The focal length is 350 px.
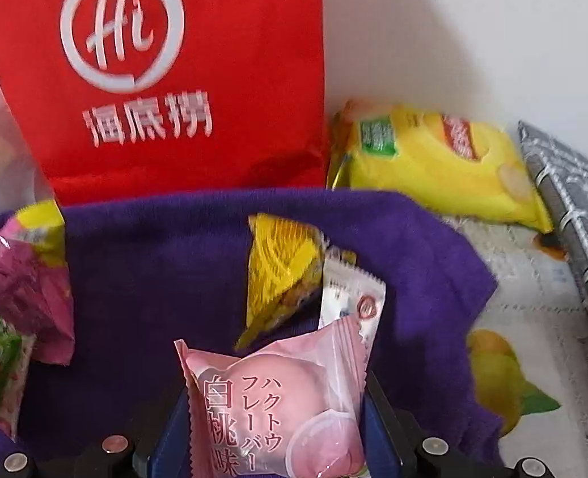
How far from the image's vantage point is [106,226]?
226 millimetres

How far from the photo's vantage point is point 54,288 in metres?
0.173

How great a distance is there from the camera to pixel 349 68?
0.287 meters

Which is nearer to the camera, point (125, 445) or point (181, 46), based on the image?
point (125, 445)

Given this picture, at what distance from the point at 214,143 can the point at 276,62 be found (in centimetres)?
6.5

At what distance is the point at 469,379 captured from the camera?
127 mm

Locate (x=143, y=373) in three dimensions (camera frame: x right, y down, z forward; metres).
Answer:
(-0.082, 0.071, 0.166)

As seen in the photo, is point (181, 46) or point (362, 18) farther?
point (362, 18)

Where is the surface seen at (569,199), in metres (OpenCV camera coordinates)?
(0.194, -0.036, 0.189)

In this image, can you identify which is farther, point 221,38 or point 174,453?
point 221,38

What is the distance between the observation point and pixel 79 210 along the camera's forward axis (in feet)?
0.737

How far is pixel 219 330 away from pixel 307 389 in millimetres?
101

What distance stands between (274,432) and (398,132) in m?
0.224

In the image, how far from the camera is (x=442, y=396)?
0.410 feet

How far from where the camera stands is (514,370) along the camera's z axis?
159 millimetres

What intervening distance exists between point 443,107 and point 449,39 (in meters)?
0.071

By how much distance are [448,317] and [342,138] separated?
15.3cm

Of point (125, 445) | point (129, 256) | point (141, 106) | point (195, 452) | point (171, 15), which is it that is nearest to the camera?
point (125, 445)

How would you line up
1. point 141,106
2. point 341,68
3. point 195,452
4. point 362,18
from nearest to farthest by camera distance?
point 195,452, point 141,106, point 362,18, point 341,68

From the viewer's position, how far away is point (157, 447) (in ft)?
0.221

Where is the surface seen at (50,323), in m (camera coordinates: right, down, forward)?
(-0.141, 0.044, 0.163)

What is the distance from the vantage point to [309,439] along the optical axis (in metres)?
0.085

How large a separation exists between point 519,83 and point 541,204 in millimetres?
135
